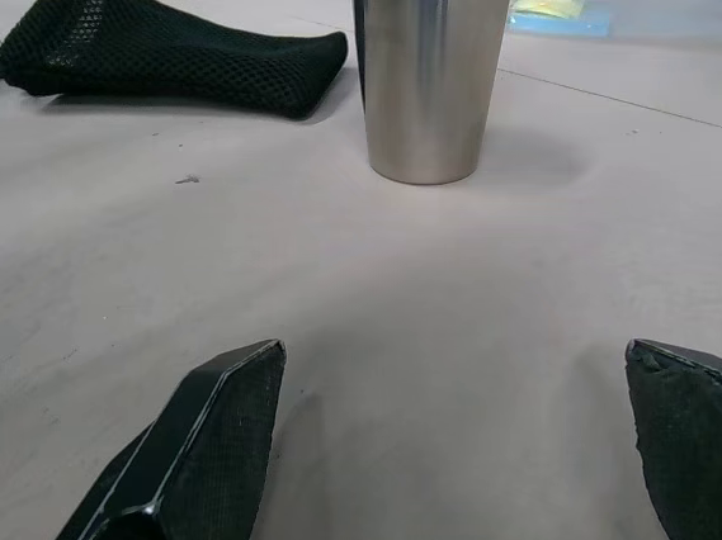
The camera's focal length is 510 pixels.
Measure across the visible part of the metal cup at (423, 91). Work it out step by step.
Real span ≈ 4.6 cm
Edge pixels: (363, 91), (491, 91)
Apparent span = 491 − 363 = 128 px
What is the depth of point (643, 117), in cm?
25.1
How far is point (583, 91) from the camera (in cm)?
27.5
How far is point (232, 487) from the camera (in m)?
0.07
